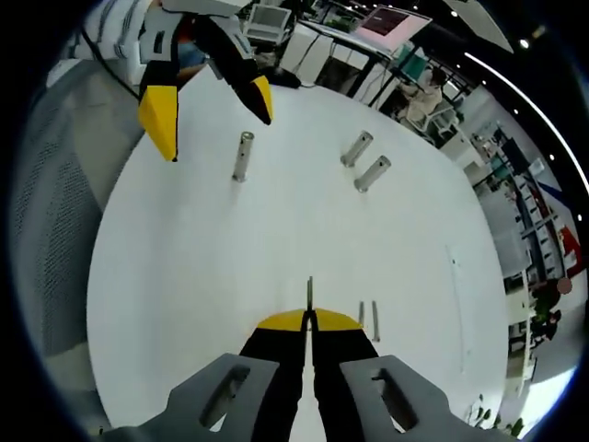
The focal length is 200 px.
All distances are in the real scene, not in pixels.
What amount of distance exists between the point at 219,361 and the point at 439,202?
1.722 feet

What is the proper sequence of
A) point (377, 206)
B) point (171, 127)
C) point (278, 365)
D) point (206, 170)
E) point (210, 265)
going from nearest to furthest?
point (278, 365), point (171, 127), point (210, 265), point (206, 170), point (377, 206)

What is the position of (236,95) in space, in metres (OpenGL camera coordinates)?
(-0.129, 0.244, -0.294)

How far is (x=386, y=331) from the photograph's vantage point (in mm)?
200

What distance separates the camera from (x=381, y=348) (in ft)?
0.61

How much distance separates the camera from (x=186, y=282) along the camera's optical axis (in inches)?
5.83

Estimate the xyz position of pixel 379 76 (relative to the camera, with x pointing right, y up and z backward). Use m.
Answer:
(0.737, 1.444, -1.398)

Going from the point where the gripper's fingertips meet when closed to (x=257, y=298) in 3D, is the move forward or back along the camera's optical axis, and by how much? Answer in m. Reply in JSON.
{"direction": "forward", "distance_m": 0.043}

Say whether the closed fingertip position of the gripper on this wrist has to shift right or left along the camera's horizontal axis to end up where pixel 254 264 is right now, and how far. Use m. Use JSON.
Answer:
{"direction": "left", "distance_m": 0.052}

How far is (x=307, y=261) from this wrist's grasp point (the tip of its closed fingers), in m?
0.08

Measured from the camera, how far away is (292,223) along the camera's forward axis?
0.716 ft

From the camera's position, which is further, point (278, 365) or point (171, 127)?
point (171, 127)

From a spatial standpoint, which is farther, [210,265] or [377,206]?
[377,206]

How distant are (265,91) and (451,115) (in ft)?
11.85

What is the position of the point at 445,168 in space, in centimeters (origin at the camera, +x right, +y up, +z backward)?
(53.3, 20.9, -57.2)

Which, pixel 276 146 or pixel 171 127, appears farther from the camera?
pixel 276 146

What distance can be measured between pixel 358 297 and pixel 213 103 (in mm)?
370

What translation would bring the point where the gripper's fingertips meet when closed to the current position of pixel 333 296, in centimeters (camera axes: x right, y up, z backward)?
(2.7, -1.6, -7.2)

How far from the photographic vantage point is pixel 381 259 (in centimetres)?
24.6

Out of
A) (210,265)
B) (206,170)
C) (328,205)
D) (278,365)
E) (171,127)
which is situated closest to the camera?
(278,365)

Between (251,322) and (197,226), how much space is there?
4.19 inches

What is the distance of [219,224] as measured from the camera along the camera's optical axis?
7.29 inches

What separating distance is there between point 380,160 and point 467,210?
1.750 ft

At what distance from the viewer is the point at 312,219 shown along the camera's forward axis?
0.23 m

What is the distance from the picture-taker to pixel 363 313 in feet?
0.66

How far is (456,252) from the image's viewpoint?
0.35 m

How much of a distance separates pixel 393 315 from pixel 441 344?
146 mm
